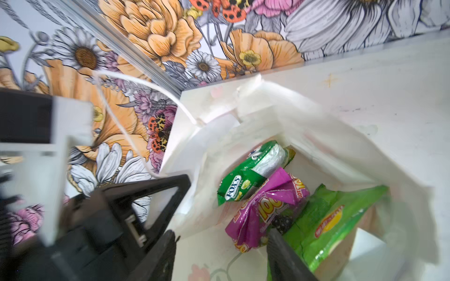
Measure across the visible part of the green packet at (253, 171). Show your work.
Physical span ≈ 13.0 cm
Edges: (218, 202), (282, 147)
Apparent span = sqrt((282 - 218)^2 + (202 - 147)^2) = 84 px
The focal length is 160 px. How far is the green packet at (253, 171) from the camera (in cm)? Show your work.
Depth = focal length * physical span / apparent span = 160 * 13.0 / 84 = 24.8 cm
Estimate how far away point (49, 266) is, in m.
0.097
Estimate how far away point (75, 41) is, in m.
0.428
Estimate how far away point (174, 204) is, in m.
0.166
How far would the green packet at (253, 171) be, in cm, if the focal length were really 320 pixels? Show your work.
Depth = focal length * physical span / apparent span = 320 * 13.0 / 84 = 49.5 cm
